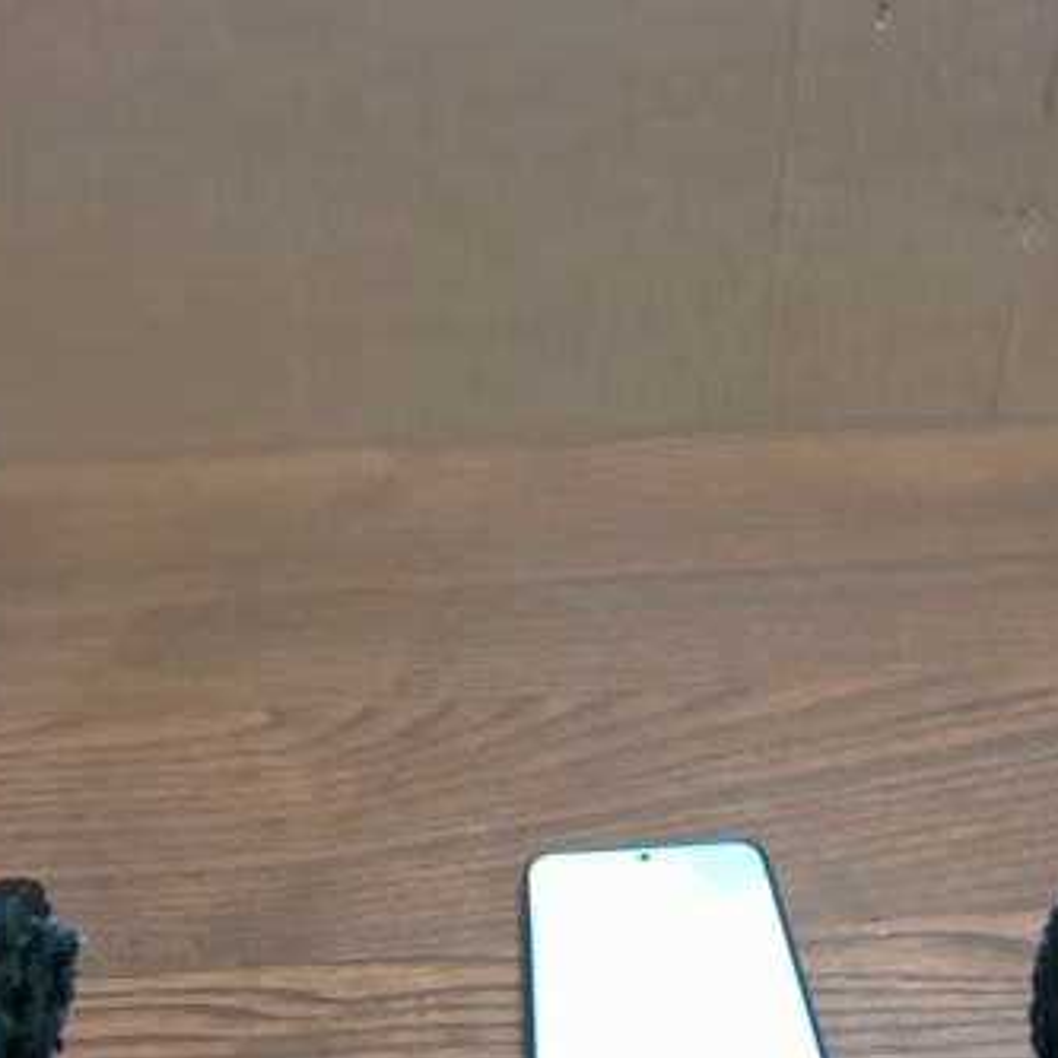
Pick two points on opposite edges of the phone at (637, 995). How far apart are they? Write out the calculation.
Actual span: about 7.5 cm
Edge pixels: (528, 999), (804, 991)
Apparent span = sqrt((804 - 528)^2 + (999 - 991)^2) = 276 px
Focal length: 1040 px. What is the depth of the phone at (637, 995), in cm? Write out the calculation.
Depth = focal length * actual span / apparent span = 1040 * 7.5 / 276 = 28.3 cm
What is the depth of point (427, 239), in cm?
57.4
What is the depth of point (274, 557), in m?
0.510
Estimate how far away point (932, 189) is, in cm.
57.7
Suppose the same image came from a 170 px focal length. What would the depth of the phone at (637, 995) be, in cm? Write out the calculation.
Depth = focal length * actual span / apparent span = 170 * 7.5 / 276 = 4.6 cm
